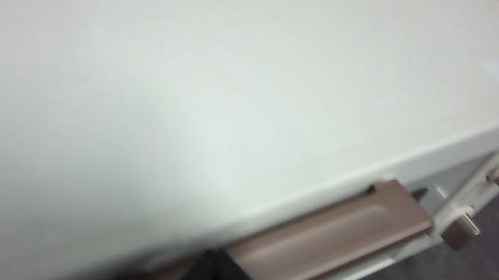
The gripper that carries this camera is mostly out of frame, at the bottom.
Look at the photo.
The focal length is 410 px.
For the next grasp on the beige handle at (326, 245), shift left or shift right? right
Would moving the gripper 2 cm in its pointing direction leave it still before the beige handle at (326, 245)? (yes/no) Yes.
